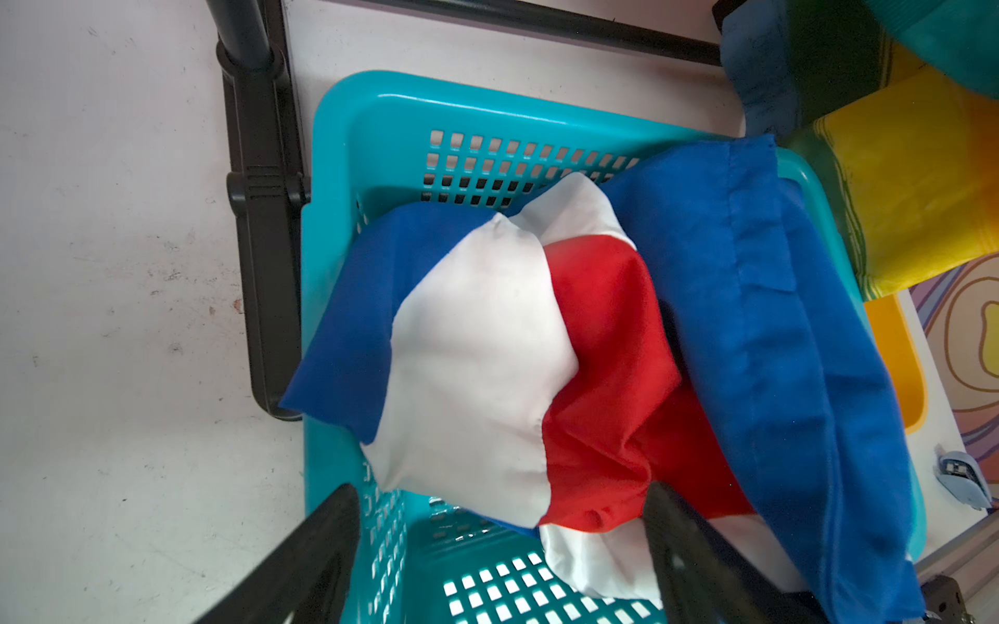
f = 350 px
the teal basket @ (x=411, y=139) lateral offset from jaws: Left: 4.5 centimeters
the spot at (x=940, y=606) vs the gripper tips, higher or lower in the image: Lower
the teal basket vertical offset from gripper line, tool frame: Up: 7.9 centimeters
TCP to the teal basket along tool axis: 12.8 centimeters
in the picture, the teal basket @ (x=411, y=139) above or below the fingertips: Above
